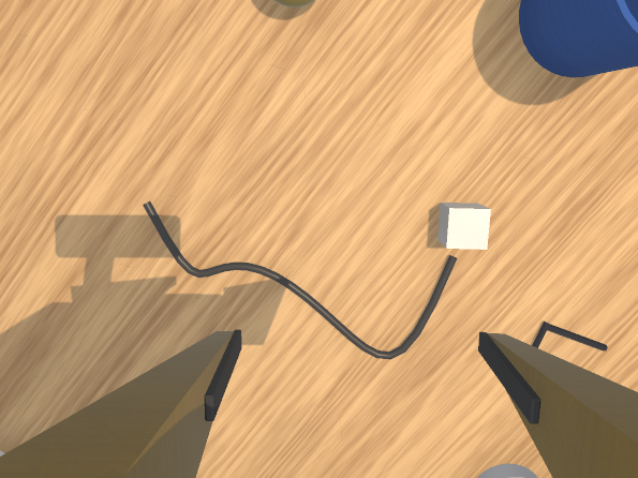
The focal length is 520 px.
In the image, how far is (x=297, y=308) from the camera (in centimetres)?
36.2

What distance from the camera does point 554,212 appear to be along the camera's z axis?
347 mm

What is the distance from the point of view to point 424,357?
0.369 metres

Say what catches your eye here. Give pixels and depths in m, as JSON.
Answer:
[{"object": "hex key", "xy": [566, 334], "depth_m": 0.361}, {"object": "block", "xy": [463, 225], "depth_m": 0.323}]

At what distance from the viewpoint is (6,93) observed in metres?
0.333

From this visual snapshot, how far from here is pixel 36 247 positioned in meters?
0.354

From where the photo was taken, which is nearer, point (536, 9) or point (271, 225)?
point (536, 9)

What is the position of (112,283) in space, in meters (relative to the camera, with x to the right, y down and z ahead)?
(-0.143, 0.031, 0.359)

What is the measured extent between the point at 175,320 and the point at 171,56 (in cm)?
17.8

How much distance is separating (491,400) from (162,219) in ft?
0.879

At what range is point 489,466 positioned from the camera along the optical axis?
0.388m

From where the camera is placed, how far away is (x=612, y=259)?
35.4 cm

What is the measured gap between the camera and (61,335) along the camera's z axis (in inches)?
14.48

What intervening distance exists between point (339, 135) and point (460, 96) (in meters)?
0.082

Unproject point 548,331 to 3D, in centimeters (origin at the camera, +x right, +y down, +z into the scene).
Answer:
(16.3, 6.6, 36.5)

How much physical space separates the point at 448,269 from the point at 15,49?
314 millimetres

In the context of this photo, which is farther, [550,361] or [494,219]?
[494,219]
